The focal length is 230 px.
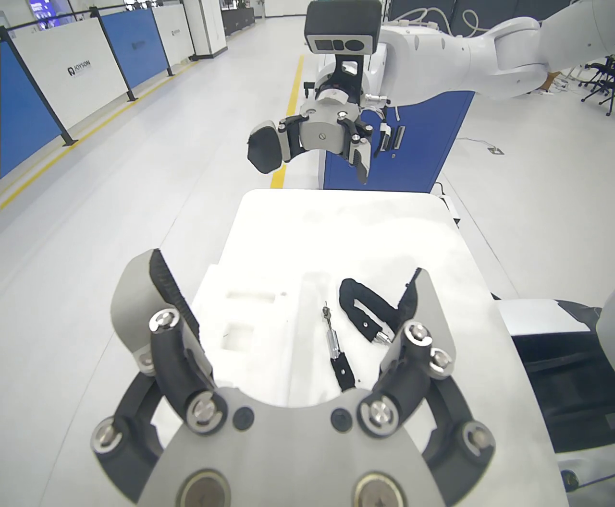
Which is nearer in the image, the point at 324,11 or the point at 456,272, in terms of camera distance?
the point at 324,11

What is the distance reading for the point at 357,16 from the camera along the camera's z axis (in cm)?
18.2

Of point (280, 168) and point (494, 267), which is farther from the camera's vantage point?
point (280, 168)

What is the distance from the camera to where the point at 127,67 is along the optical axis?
10.702ft

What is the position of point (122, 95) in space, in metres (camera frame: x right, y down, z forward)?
(-2.676, -2.532, 3.371)

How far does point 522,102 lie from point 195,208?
4633 millimetres

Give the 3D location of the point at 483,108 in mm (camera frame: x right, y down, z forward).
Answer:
(2487, -1959, 2823)

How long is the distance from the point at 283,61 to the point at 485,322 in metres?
5.882

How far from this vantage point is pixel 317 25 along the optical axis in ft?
0.640

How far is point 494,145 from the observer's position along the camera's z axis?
7.259 ft

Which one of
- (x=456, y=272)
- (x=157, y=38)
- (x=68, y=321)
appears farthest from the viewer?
(x=157, y=38)

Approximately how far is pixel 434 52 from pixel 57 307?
1.793 m

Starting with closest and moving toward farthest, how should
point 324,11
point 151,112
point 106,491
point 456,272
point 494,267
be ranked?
point 324,11
point 456,272
point 106,491
point 494,267
point 151,112

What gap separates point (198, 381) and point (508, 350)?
0.541 meters

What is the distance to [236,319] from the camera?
1.381 feet

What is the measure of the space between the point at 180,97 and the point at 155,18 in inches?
74.51

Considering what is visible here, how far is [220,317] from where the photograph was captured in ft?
1.387

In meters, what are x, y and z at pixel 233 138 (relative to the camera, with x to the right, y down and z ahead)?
(-0.627, -1.238, 2.357)

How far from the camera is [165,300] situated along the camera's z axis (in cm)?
9.0

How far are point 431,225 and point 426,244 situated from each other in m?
0.075

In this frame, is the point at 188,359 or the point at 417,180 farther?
the point at 417,180

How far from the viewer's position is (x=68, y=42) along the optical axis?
2326 mm

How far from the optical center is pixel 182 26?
170.60 inches
